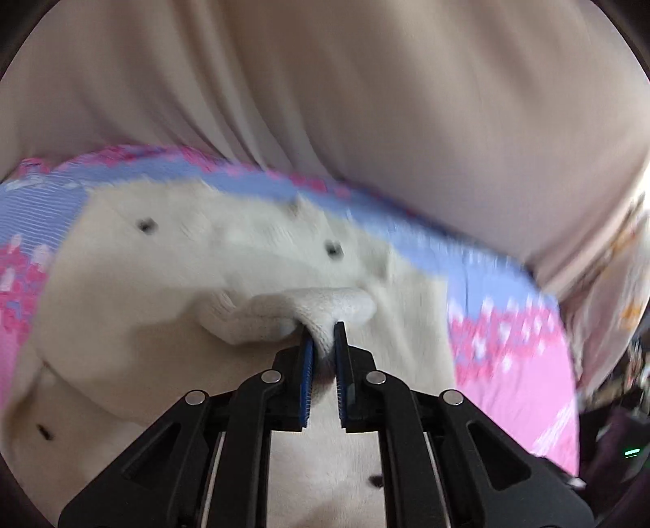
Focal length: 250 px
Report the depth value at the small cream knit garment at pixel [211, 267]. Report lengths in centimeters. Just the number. 22.7
